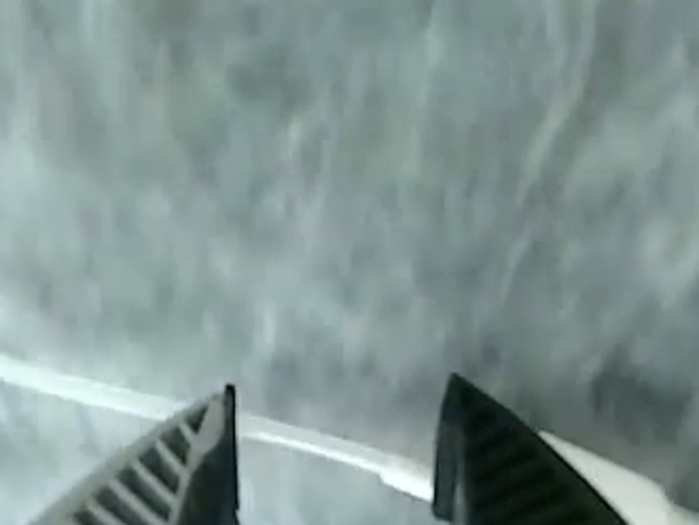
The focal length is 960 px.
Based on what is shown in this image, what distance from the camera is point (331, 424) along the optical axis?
0.428 ft

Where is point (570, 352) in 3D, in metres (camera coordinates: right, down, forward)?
(0.029, 0.012, 0.127)

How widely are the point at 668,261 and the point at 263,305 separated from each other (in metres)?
0.051

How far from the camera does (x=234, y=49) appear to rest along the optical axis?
110mm

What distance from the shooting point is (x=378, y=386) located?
0.420ft

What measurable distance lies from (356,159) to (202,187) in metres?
0.019

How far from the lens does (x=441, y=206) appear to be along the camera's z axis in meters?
0.118

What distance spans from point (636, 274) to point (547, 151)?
20 mm

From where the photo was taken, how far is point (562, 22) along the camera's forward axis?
0.359ft

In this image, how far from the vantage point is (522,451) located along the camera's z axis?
0.112 metres

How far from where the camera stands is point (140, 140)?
0.115 m

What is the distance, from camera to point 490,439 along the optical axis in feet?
0.376

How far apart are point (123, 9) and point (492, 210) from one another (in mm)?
49

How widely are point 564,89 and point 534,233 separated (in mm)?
18

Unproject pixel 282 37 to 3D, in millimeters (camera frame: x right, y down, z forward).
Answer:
(-8, -25, 110)

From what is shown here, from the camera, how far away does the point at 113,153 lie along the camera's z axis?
0.115m

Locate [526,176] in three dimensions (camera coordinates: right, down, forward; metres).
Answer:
(0.021, -0.010, 0.117)
